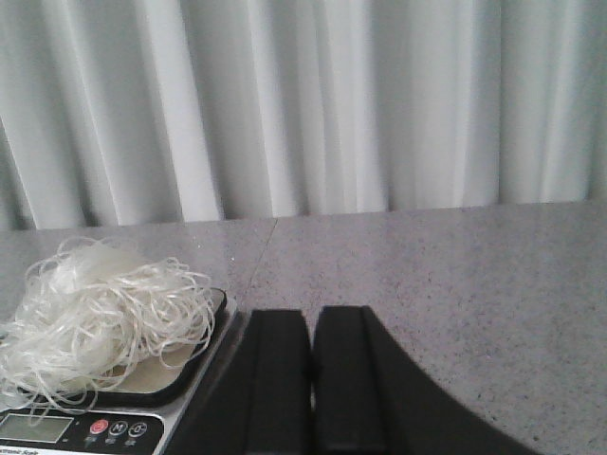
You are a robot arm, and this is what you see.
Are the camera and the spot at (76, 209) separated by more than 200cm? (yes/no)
no
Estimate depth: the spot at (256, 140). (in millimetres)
It's roughly 721mm from the lens.
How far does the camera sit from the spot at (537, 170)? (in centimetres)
I'd say 67.8cm.
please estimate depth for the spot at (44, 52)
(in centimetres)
Depth: 70.4cm.
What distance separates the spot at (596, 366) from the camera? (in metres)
0.366m or so.
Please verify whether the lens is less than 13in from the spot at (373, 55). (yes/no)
no
